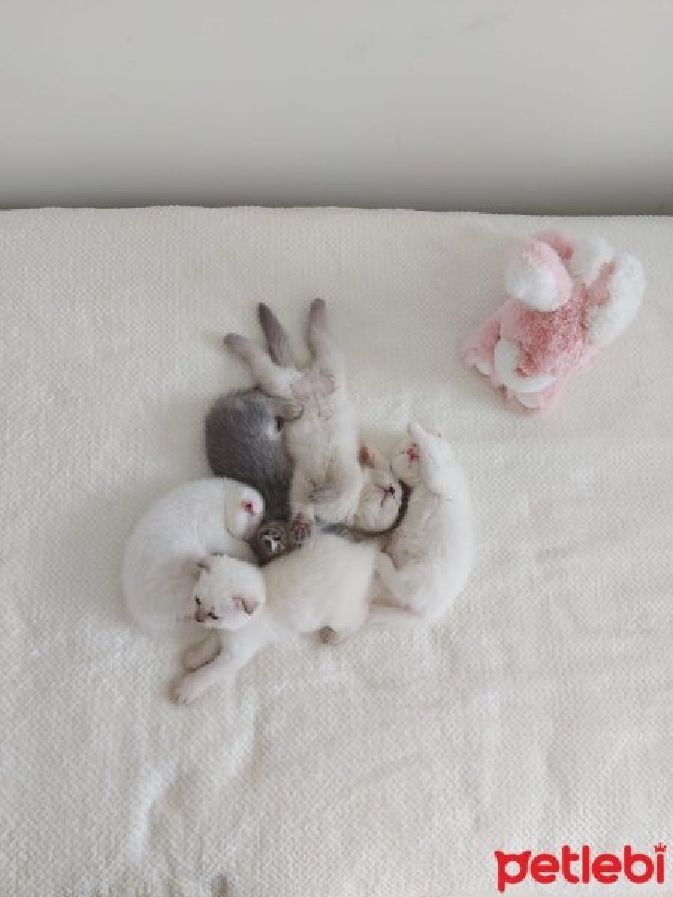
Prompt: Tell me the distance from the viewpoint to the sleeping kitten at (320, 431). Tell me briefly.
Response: Around 1.160 meters.

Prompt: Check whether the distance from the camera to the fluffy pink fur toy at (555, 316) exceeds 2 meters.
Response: nope

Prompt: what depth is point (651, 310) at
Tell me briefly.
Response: Roughly 1.245 meters.

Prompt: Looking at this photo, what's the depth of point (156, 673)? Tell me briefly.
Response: Maybe 1.081 meters.

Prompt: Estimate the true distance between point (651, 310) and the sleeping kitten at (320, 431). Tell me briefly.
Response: About 0.338 meters apart.

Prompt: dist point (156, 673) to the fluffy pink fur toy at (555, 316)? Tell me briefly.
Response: Roughly 0.448 meters in a straight line.

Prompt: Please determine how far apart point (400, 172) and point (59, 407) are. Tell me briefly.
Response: Just about 0.402 meters.

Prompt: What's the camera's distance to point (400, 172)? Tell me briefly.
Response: 1.291 meters or so.

